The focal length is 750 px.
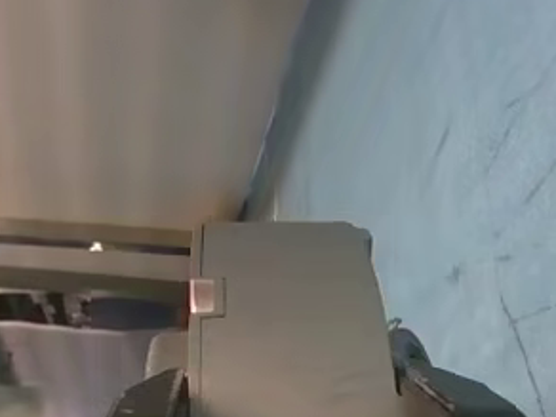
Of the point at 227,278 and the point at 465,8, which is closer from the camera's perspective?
the point at 227,278

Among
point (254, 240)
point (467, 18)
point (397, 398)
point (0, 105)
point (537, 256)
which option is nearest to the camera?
point (397, 398)

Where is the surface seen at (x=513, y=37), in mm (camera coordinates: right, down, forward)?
(87, -63, 298)

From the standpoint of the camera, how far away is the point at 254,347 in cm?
9.2

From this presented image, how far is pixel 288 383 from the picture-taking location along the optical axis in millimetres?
88

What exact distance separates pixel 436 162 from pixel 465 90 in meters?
0.04

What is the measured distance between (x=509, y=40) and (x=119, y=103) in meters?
0.70

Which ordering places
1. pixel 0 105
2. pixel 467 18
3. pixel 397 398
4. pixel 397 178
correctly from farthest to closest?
pixel 0 105
pixel 397 178
pixel 467 18
pixel 397 398

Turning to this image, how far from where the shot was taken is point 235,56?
0.91m

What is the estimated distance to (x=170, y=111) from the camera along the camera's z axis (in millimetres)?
956

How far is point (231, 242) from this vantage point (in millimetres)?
108

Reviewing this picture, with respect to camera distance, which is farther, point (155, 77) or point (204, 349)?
point (155, 77)

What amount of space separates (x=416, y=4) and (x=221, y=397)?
1.179 ft

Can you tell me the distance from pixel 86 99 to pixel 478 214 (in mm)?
706

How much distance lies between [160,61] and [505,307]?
698 millimetres

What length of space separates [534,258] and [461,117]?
0.307 feet

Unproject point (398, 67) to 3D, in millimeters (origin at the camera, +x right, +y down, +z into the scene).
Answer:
(65, -76, 432)

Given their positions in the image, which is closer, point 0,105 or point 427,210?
point 427,210

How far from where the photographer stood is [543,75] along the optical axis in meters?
0.27

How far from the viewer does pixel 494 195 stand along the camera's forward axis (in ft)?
0.97

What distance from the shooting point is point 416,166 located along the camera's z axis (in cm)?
38.2

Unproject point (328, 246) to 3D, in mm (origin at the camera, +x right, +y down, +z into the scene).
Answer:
(7, 6, 108)

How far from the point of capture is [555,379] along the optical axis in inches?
9.36
